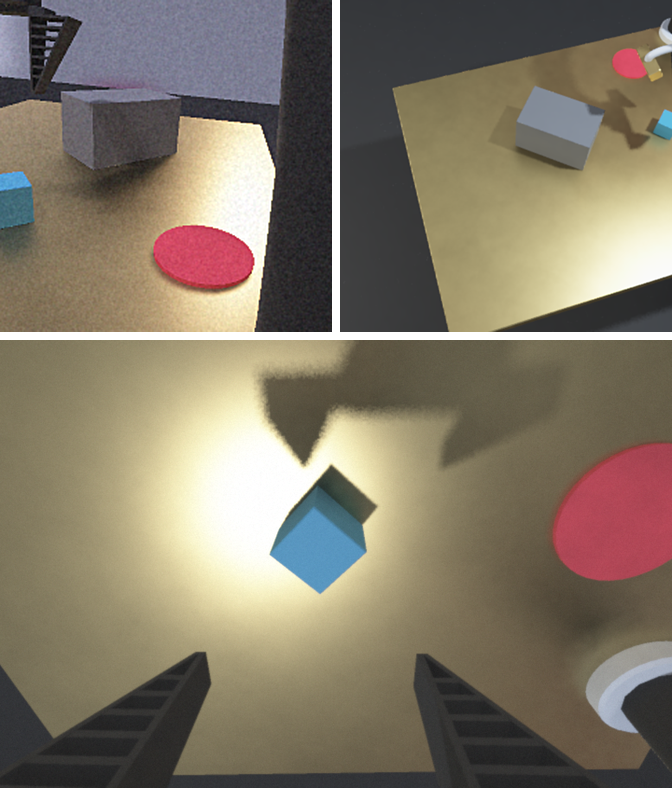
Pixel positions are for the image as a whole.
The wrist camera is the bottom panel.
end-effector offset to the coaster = Right by 203 mm; up by 31 mm; forward by 127 mm.
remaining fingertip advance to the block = 91 mm.
